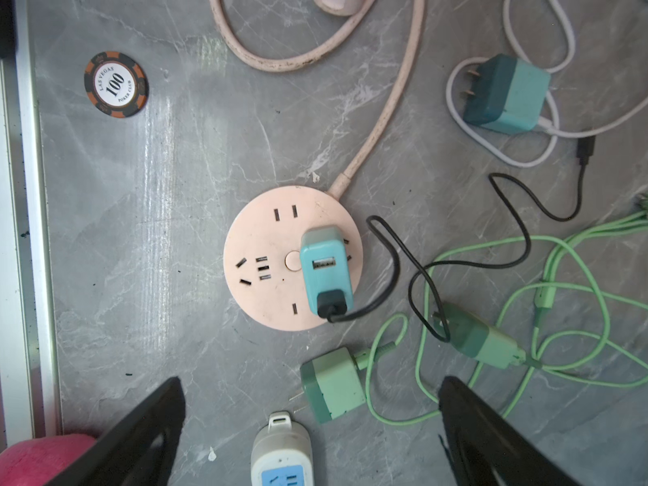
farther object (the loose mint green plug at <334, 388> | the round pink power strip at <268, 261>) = the loose mint green plug
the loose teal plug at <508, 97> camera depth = 19.8cm
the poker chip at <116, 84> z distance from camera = 18.0cm
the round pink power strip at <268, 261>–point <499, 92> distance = 19.8cm
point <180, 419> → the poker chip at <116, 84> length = 20.5cm
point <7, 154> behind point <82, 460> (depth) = 11.9cm
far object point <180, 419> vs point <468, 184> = point <468, 184>
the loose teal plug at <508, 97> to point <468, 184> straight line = 6.3cm
